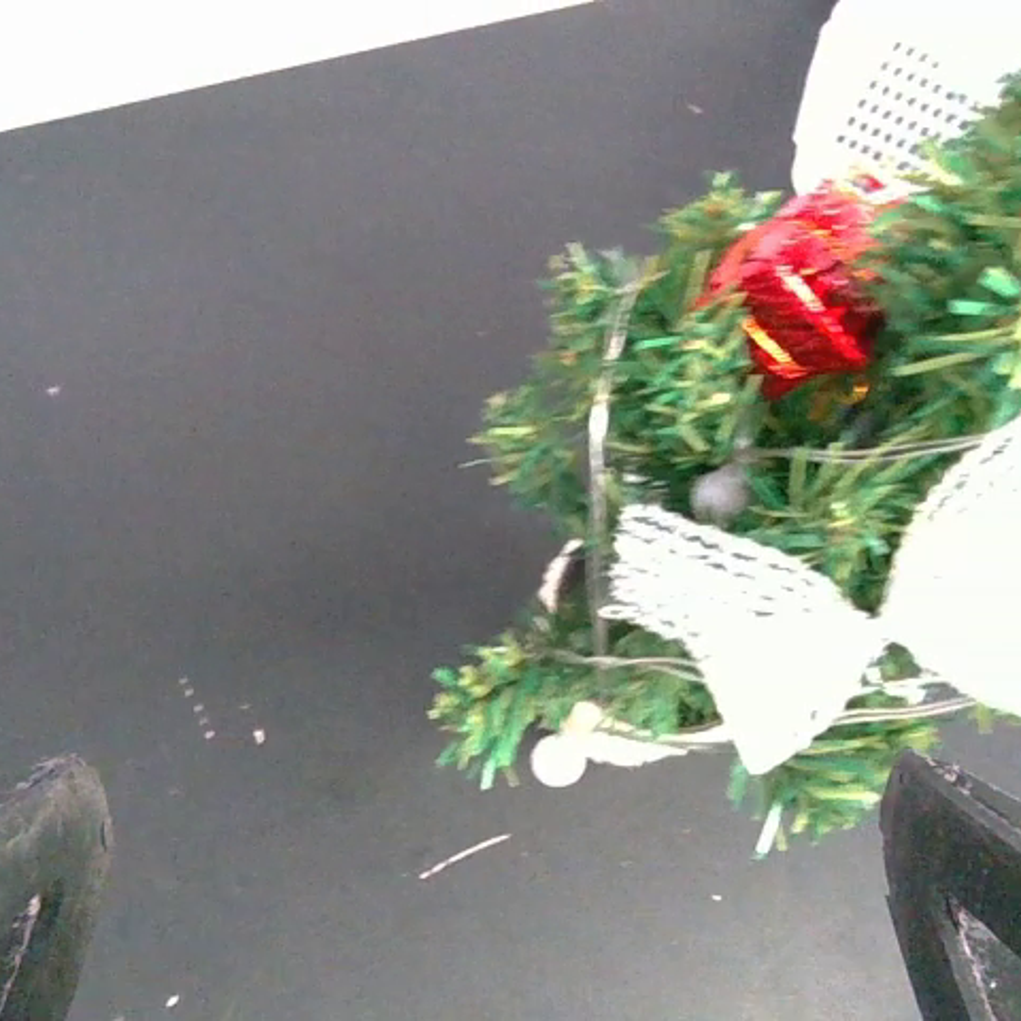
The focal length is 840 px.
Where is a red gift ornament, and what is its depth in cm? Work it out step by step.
Position in the image: (815, 320)
Edge pixels: (783, 206), (838, 371)
Apparent size = √((838 − 783)² + (371 − 206)²) = 174 px
Real size ≈ 4.1 cm
Distance = focal length × real size / apparent size = 840 × 4.1 / 174 = 19.8 cm
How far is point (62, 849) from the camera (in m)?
0.085
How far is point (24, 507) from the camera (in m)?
0.383
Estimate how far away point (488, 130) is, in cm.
58.0
